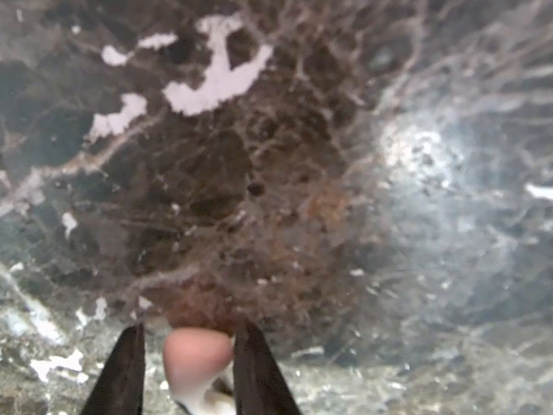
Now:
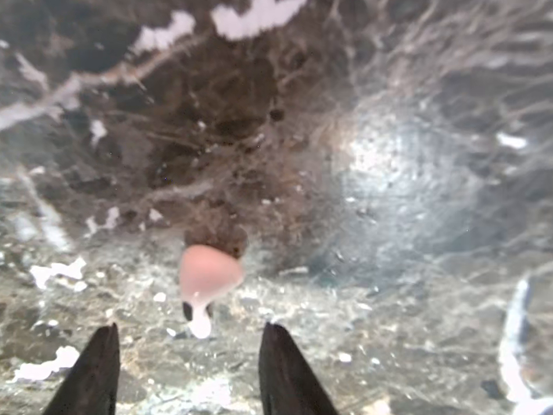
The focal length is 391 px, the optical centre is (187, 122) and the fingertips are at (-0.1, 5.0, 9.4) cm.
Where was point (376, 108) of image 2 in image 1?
[369, 172]
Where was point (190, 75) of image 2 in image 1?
[153, 158]
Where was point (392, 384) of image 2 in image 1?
out of view
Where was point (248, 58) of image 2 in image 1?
[212, 133]
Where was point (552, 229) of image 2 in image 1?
out of view
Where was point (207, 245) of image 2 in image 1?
[204, 328]
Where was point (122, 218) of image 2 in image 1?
[111, 308]
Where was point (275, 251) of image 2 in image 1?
[281, 332]
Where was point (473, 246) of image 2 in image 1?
[519, 313]
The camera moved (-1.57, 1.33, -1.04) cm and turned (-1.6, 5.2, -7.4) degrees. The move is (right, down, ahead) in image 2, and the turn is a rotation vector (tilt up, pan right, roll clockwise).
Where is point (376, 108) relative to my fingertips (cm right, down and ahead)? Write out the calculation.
Match in image 1: (369, 172)
Lens distortion: small
Without the rotation = (369, 172) rotated by (1.6, -5.2, 7.4) degrees = (320, 179)
Shift in y = 179 - 108 = 71 px
Pixels from centre = 179 - 122 = 57 px
Depth = (focal length * move down - pixels from centre * move ahead) / shift = (391 * 1.33 - 57 * (-1.04)) / 71 = (520.03 - (-59.28)) / 71 = 579.31 / 71 = 8.2 cm
Right of the camera = (x - centre x) * depth / focal length = (376 - 187) * 8.2 / 391 = 4.0 cm
Down from the camera = (y - centre y) * depth / focal length = (108 - 122) * 8.2 / 391 = -0.3 cm
Offset = (right, down, depth) - fingertips = (4.0, -0.3, 8.2) - (-0.1, 5.0, 9.4) = (4.1, -5.3, -1.2) cm
Would the fingertips close on that exact spot? no
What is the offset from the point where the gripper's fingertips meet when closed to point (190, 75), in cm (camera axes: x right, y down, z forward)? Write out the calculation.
Match in image 1: (153, 158)
Lens distortion: small
Without the rotation = (153, 158) rotated by (1.6, -5.2, 7.4) degrees = (113, 140)
Shift in x = 113 - 190 = -77 px
Pixels from centre = 113 - 187 = -74 px
Depth = (focal length * move right - pixels from centre * move ahead) / shift = (391 * (-1.57) - (-74) * (-1.04)) / (-77) = (-613.87 - 76.96) / (-77) = -690.83 / (-77) = 9.0 cm
Right of the camera = (x - centre x) * depth / focal length = (190 - 187) * 9.0 / 391 = 0.1 cm
Down from the camera = (y - centre y) * depth / focal length = (75 - 122) * 9.0 / 391 = -1.1 cm
Offset = (right, down, depth) - fingertips = (0.1, -1.1, 9.0) - (-0.1, 5.0, 9.4) = (0.2, -6.1, -0.4) cm
Would the fingertips close on that exact spot? no
